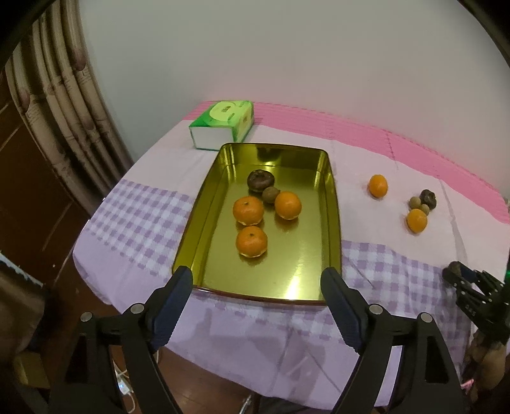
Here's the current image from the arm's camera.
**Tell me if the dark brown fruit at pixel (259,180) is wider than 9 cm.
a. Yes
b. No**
b

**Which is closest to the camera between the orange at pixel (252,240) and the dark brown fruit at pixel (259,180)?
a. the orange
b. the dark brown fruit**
a

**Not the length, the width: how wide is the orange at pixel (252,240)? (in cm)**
4 cm

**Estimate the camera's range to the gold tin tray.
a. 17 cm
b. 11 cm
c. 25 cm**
c

